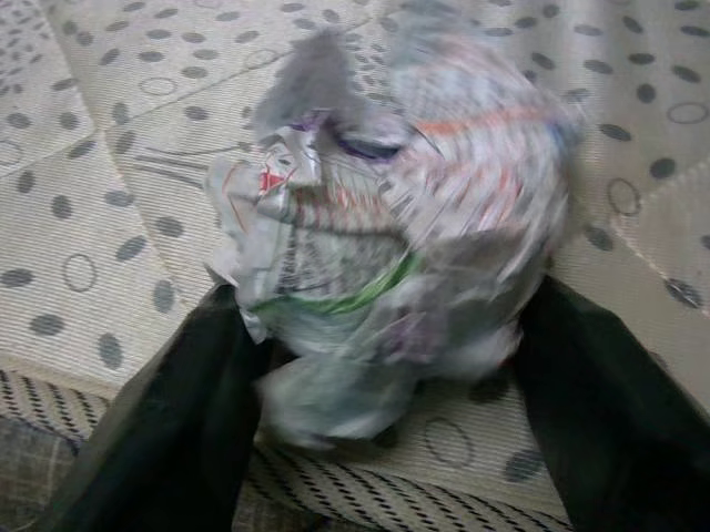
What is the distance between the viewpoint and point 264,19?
150 millimetres

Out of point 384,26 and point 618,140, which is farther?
point 384,26

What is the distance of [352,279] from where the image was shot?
7.5cm

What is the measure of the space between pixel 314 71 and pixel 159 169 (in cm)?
4.8

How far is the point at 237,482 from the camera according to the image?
0.078m

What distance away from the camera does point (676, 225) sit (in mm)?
106

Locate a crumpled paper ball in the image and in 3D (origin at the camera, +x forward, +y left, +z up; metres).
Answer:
[388,243], at (0.077, -0.006, 0.003)

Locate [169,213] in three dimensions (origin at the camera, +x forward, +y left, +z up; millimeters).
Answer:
(111, 45, 12)

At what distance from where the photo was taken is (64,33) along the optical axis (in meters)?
0.150

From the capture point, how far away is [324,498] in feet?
0.261

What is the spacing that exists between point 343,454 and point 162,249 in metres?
0.062

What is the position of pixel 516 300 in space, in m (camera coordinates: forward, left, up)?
(0.086, -0.030, -0.007)

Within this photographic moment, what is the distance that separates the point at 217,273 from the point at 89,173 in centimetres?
5.4

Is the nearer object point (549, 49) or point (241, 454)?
point (241, 454)

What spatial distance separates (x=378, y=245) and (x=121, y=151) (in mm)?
86

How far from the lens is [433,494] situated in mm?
80

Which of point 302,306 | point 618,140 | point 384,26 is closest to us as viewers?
point 302,306

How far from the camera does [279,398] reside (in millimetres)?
80
